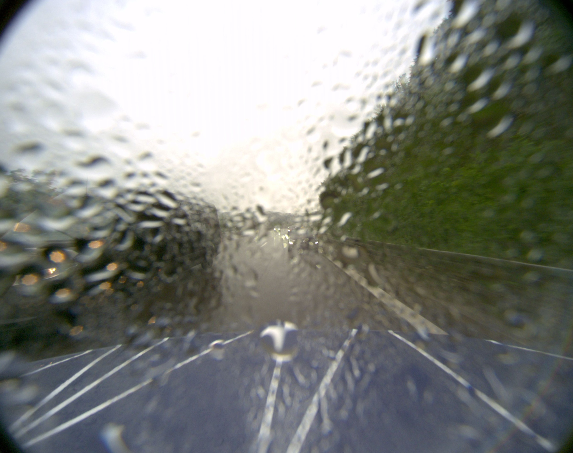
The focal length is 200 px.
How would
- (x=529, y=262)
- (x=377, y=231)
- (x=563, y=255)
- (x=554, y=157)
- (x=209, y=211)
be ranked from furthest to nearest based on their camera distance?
(x=377, y=231), (x=209, y=211), (x=554, y=157), (x=529, y=262), (x=563, y=255)

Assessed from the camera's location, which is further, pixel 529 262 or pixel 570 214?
pixel 529 262

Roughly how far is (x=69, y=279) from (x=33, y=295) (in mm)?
391

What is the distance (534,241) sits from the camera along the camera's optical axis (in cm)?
434

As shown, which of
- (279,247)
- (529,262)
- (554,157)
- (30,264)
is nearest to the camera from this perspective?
(30,264)

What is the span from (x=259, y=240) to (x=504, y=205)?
20.6m

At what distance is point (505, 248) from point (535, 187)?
1.43 meters

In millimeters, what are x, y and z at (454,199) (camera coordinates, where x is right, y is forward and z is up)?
(6425, 7758, 1109)

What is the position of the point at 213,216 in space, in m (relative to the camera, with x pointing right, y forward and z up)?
(-3.10, 8.46, 0.51)

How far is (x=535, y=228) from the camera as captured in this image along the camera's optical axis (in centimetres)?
451

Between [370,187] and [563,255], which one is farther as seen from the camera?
[370,187]

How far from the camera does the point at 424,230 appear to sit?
7.80m

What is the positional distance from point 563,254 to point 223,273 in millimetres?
8419

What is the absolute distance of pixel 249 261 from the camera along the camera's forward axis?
961cm

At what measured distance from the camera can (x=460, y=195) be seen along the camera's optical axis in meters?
7.34

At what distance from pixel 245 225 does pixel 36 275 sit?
59393 millimetres

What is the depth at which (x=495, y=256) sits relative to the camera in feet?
14.0

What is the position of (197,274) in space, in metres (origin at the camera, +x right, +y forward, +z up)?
(-3.24, 7.26, -1.65)

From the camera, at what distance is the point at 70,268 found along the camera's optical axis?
2.91 m

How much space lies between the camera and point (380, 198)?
15.7 metres

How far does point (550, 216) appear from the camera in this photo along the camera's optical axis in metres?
4.31

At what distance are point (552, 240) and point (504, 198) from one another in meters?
1.61

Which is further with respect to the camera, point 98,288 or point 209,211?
point 209,211
